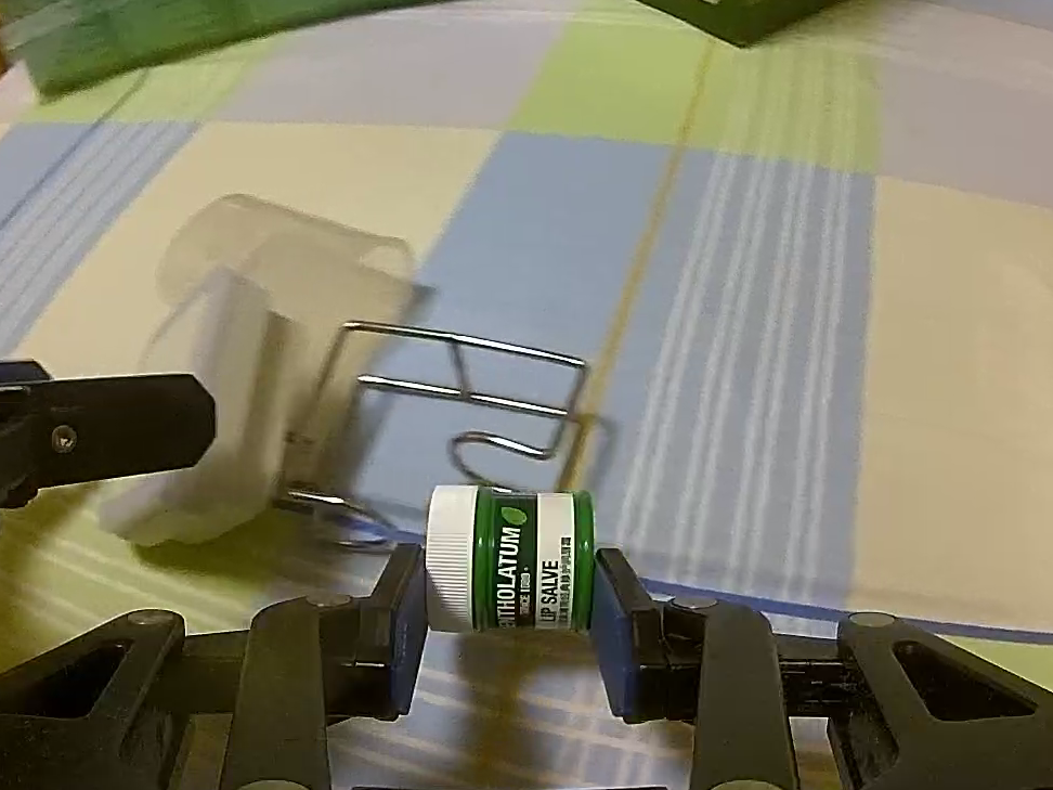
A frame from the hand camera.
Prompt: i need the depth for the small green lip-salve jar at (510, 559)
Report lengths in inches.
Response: about 5.4 inches

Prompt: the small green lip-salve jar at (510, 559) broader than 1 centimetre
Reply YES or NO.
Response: YES

